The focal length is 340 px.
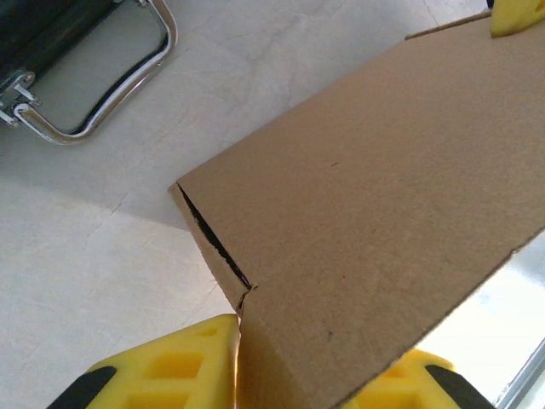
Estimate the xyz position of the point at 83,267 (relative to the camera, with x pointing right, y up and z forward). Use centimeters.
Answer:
(-11.0, -3.7, 19.8)

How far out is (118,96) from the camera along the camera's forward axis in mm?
198

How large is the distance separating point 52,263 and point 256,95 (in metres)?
0.168

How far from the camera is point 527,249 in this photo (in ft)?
1.035

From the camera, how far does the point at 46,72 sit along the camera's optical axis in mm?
184

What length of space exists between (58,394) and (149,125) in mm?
168

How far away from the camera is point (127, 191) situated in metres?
0.207

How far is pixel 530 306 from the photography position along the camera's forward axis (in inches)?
12.40

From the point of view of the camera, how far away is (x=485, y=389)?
0.295 meters

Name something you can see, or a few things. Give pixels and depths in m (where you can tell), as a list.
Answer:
- metal handle [103,102]: 0.195 m
- paper box [375,205]

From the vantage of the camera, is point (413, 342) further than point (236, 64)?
No

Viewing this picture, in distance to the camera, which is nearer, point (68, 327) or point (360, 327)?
point (360, 327)

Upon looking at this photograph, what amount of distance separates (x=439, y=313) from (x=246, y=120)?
193 millimetres

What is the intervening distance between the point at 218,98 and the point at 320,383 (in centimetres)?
20.2

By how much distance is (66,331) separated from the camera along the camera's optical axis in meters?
0.195

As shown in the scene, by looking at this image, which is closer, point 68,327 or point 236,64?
point 68,327

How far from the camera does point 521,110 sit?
0.336 feet

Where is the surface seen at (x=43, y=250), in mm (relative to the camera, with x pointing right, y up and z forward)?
(-130, -26, 192)
